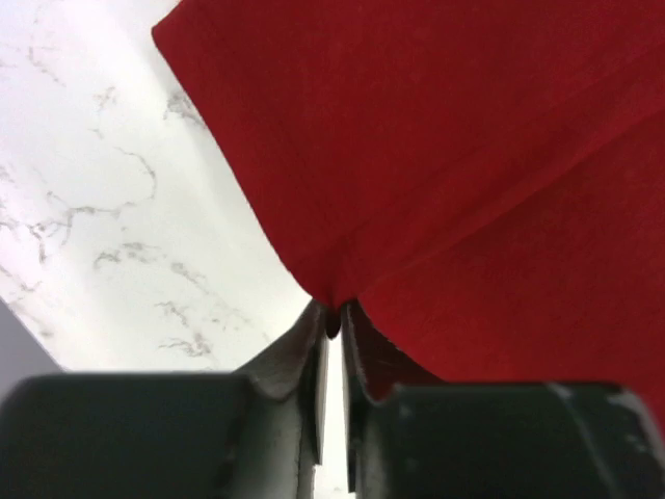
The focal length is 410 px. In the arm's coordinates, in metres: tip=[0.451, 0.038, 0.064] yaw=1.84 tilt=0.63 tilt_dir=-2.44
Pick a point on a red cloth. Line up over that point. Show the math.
Red cloth: pixel (447, 163)
Going straight down, the gripper lands at: (345, 286)
Error right in the picture ~ 0.035 m
Error up in the picture ~ 0.046 m
Picture right, in the arm's axes = (cos(yaw), sin(yaw)) = (cos(1.84), sin(1.84)) = (-0.266, 0.964)
Picture up, in the arm's axes = (-sin(yaw), cos(yaw)) = (-0.964, -0.266)
Move = error right * picture right + error up * picture up = 0.035 * (-0.266, 0.964) + 0.046 * (-0.964, -0.266) = (-0.054, 0.022) m
Goal = tip + move = (0.451, 0.038) + (-0.054, 0.022) = (0.397, 0.060) m
Length of the move = sqrt((-0.054)**2 + 0.022**2) = 0.058 m
Lined up to begin with (within 0.02 m)? 0.058 >= 0.02, so no
